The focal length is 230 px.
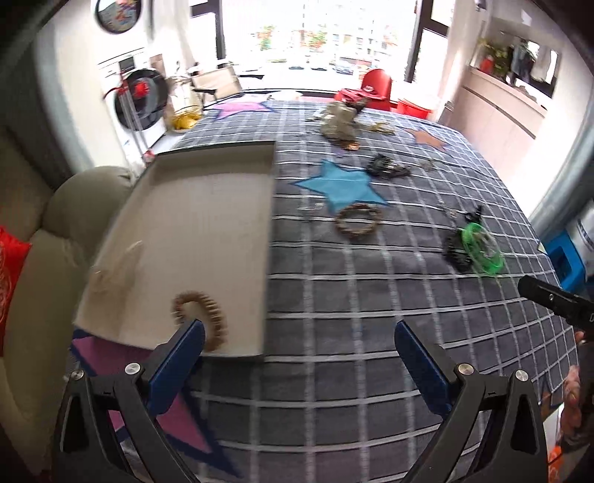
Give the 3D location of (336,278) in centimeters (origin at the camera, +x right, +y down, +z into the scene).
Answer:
(3.6, 2.3, 22.3)

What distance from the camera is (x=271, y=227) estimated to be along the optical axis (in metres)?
0.253

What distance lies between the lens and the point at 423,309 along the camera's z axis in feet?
0.667

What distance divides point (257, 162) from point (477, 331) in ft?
1.217

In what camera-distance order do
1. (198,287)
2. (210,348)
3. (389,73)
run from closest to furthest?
(210,348) < (198,287) < (389,73)

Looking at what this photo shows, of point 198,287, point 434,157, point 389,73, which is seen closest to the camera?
point 198,287

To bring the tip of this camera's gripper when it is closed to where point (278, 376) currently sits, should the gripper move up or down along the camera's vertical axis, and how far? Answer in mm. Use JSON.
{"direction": "down", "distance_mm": 64}

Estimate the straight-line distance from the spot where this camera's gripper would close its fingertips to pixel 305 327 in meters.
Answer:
0.069

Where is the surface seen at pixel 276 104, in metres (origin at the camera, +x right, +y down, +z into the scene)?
(-0.063, -0.402, 0.521)

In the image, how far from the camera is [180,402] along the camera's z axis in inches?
5.73

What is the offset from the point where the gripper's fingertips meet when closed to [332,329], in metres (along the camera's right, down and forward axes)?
(0.029, 0.031, 0.062)

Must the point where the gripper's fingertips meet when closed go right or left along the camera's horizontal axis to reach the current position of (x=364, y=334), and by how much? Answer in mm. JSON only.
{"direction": "right", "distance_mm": 58}

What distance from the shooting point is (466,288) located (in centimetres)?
21.6

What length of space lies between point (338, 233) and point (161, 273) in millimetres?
201

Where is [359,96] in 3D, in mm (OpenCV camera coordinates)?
(443, -1175, 1372)

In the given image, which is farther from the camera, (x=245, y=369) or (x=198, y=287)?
(x=198, y=287)

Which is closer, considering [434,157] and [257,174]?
[257,174]

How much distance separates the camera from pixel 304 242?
247 mm

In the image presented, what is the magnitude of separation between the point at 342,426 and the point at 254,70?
7.879 feet

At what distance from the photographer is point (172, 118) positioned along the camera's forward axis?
159.1cm

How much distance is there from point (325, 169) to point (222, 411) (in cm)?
33.0

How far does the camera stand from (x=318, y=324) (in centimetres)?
19.5

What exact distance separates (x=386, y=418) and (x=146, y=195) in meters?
0.401

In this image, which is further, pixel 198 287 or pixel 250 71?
pixel 250 71

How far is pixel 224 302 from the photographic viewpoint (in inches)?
7.93

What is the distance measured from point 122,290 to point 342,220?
0.883 feet

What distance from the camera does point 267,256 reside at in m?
0.232
